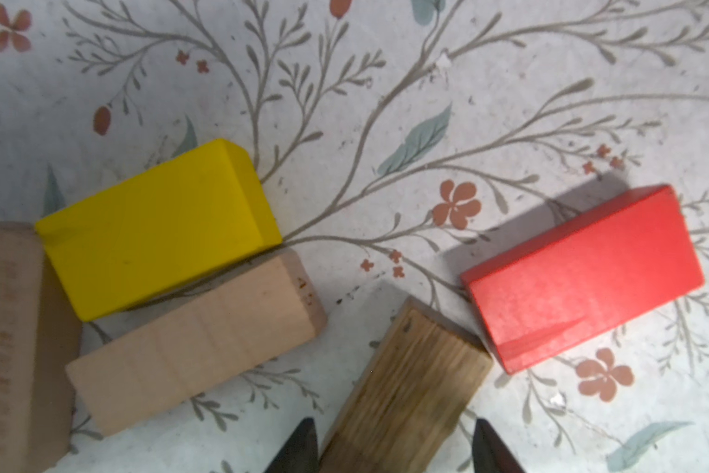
how far till the fingertips are even with the yellow wooden block at (184, 219)
A) 0.083 m
B) 0.040 m
C) 0.020 m
C)
Vertical offset of the yellow wooden block at (184, 219) w.r.t. gripper axis, end-effector frame.
A) up by 0.058 m
B) down by 0.058 m
A)
The yellow wooden block at (184, 219) sits on which side of the fingers, left or right?
A) right
B) left
B)
